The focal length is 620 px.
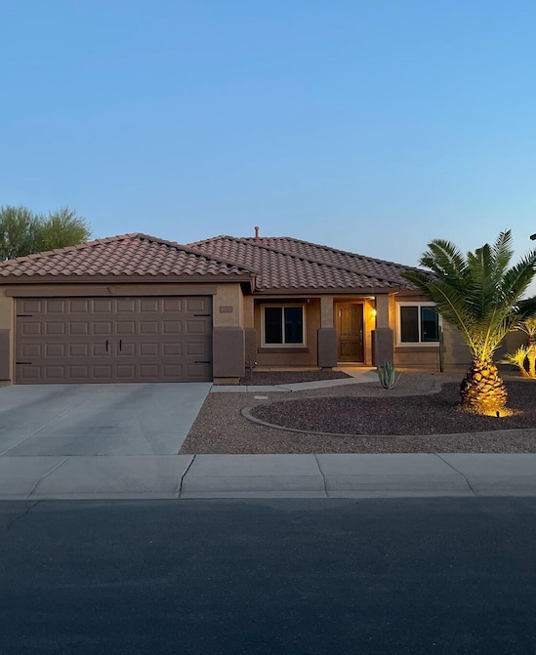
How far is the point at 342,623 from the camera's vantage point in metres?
4.18

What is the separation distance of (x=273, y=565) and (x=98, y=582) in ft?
4.64

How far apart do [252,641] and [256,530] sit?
2194 millimetres

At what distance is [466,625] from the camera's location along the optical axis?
13.6 feet

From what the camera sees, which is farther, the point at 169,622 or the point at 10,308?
the point at 10,308

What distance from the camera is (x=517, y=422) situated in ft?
38.1

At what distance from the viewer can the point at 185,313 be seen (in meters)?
17.7

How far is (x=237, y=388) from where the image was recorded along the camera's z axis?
16.6 meters

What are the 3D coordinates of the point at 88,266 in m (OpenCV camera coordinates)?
(-5.21, -1.79, 17.98)

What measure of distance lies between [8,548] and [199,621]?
2378 millimetres

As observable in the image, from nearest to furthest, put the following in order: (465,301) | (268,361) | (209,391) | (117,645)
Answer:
(117,645) < (465,301) < (209,391) < (268,361)

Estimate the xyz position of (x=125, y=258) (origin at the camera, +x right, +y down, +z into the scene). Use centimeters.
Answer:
(-434, -211, 1889)

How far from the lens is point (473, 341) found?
524 inches

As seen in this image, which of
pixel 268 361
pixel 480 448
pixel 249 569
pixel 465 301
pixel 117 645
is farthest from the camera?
pixel 268 361

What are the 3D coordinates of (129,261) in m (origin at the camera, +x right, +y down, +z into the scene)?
(-4.16, -1.99, 18.59)

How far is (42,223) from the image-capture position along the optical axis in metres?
37.4

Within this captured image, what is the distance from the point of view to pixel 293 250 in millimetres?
28770

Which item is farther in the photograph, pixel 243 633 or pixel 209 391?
pixel 209 391

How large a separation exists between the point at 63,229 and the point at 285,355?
20.2m

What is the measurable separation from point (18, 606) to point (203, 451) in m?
5.14

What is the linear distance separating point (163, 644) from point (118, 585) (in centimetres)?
105

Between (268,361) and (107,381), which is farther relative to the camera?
(268,361)

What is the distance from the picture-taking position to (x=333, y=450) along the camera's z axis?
376 inches
